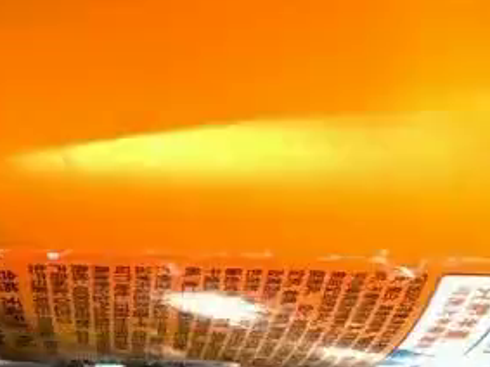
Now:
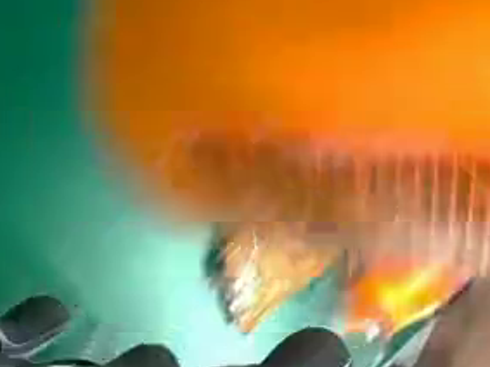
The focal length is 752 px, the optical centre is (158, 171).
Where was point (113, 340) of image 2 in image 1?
out of view
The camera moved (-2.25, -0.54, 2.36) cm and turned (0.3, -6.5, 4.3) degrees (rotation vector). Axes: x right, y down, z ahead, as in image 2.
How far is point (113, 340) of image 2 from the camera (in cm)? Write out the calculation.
Match in image 1: out of view, so can't triangulate
Depth by eye ≈ 45.5 cm
